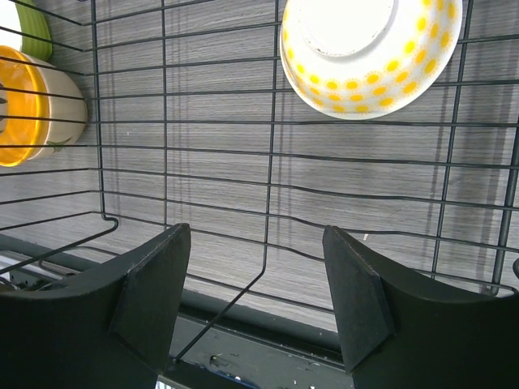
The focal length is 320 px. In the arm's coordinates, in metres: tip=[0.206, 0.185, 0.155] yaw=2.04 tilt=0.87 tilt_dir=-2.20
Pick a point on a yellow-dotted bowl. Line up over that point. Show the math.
Yellow-dotted bowl: at (359, 60)
Where the gripper would land: (335, 197)
Offset right in the picture: about 0.030 m
Offset up in the picture: about 0.092 m
Picture right, in the arm's axes = (cos(yaw), sin(yaw)) = (cos(2.04), sin(2.04)) = (-0.452, 0.892)
Picture up, in the arm's axes = (-sin(yaw), cos(yaw)) = (-0.892, -0.452)
Move = offset right * picture right + offset up * picture up = 0.030 * (-0.452, 0.892) + 0.092 * (-0.892, -0.452) = (-0.096, -0.015) m
Target = tip + move = (0.206, 0.185) + (-0.096, -0.015) = (0.110, 0.170) m
Distance to move = sqrt((-0.096)^2 + (-0.015)^2) = 0.097 m
Lined up before moving (within 0.02 m)? 0.097 >= 0.02, so no
